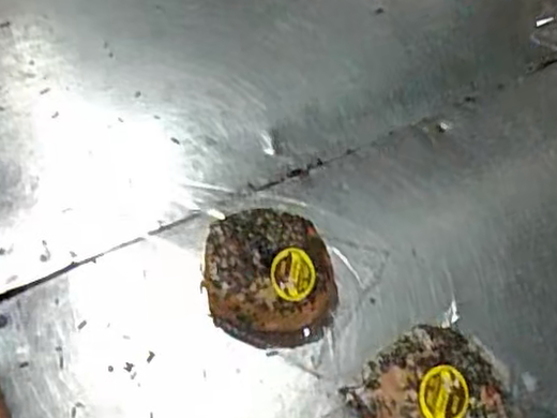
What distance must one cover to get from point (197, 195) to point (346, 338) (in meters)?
0.163

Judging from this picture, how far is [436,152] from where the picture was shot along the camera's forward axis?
0.631 metres

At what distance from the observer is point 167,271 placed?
21.59 inches

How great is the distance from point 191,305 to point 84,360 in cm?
8.3

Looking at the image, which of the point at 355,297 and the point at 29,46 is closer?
the point at 355,297

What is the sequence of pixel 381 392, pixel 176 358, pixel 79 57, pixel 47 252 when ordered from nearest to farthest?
pixel 381 392, pixel 176 358, pixel 47 252, pixel 79 57

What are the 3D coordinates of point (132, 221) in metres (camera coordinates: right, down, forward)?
(-0.115, 0.010, 0.576)

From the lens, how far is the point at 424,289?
564 mm

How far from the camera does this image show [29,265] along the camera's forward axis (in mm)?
560

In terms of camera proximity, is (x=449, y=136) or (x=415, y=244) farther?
(x=449, y=136)

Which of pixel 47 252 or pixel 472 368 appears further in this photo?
pixel 47 252

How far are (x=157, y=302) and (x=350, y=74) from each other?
0.959 ft

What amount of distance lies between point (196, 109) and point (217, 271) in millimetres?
187

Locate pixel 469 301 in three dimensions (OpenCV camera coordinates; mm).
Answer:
(154, 75, 579)

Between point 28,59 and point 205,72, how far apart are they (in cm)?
16.3

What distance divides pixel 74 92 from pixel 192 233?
0.190 metres

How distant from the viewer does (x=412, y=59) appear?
2.263 ft

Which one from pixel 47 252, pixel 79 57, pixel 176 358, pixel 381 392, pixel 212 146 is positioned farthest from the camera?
pixel 79 57

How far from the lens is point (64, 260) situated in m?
0.560

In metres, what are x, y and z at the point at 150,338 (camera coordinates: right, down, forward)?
(-0.091, 0.092, 0.516)

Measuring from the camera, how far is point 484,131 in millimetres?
648

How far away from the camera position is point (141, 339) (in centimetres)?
51.5

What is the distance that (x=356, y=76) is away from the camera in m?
0.682
